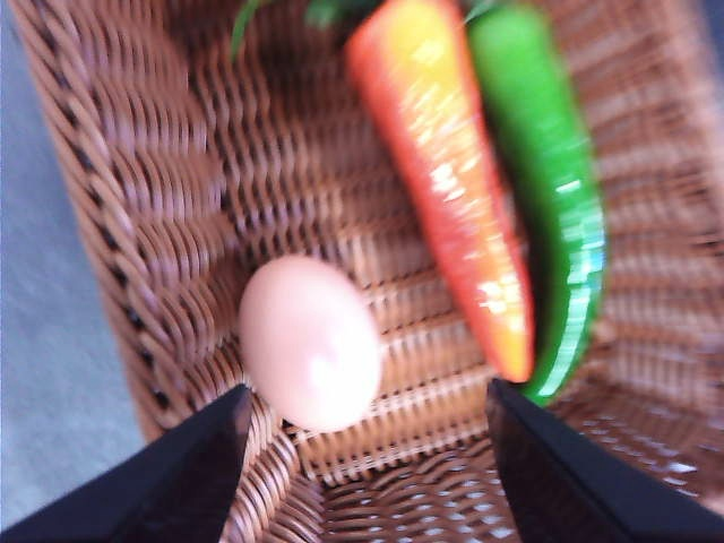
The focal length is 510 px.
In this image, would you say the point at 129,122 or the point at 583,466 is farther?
the point at 129,122

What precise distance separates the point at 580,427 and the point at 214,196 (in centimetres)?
16.6

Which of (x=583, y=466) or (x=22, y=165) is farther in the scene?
(x=22, y=165)

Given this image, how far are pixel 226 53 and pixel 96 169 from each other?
80 millimetres

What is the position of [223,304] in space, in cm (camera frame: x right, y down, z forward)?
(-5.0, 1.1, 16.8)

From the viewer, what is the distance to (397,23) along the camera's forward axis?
0.16 m

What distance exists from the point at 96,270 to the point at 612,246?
179 millimetres

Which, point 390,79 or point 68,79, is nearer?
point 68,79

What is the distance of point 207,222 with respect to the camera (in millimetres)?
172

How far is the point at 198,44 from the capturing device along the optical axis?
0.19 meters

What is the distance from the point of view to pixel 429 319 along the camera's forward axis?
203mm

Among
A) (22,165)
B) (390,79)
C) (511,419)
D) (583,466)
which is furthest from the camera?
(22,165)

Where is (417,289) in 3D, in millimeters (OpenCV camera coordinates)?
(16, 7, 202)

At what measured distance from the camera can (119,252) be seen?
0.13 metres

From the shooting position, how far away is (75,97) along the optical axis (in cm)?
12.9

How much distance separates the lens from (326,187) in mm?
195

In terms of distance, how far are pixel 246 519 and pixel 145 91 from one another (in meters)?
0.13

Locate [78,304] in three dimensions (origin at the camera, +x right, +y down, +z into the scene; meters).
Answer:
(-0.108, 0.012, 0.188)

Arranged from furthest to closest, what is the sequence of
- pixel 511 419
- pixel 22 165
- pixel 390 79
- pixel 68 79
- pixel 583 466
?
pixel 22 165 > pixel 390 79 > pixel 68 79 > pixel 511 419 > pixel 583 466

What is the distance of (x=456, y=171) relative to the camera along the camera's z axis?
0.17 m

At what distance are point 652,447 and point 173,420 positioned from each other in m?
0.16

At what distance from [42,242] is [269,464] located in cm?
11.4

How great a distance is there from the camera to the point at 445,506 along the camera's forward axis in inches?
7.22
